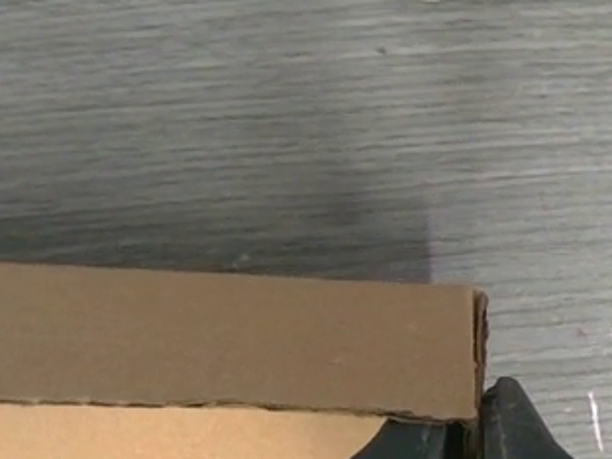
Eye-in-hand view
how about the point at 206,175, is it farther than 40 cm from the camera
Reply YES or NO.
NO

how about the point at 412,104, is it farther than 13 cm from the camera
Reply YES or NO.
YES

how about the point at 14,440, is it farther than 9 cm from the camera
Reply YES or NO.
YES

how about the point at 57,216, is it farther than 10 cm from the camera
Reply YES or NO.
YES

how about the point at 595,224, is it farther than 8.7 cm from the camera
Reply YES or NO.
YES

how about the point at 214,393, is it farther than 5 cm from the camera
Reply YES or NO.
YES

